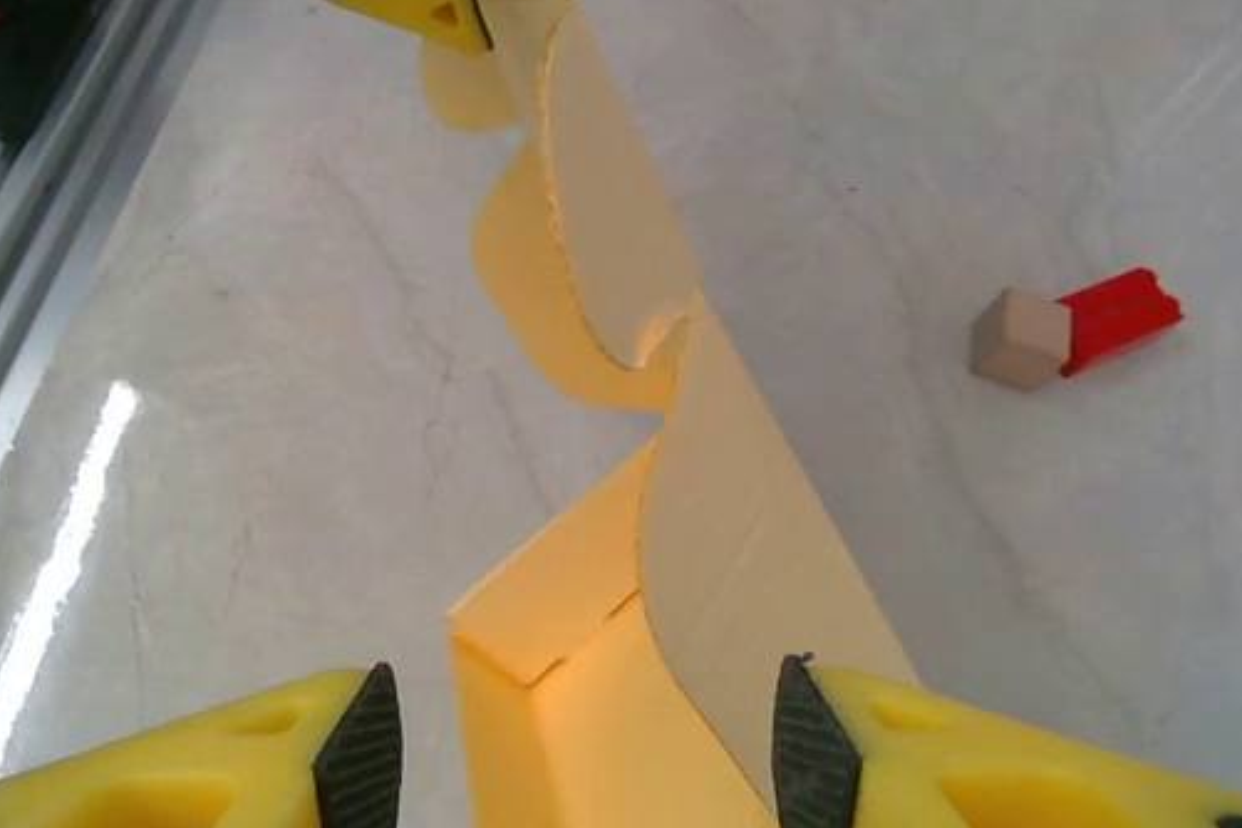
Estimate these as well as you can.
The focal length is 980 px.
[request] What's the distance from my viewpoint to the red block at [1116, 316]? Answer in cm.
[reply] 44.0 cm
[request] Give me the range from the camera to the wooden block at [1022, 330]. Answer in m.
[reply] 0.416 m
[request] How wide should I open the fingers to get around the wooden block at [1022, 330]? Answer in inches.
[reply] 1.7 in
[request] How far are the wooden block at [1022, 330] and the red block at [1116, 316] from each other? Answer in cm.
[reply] 6.0 cm
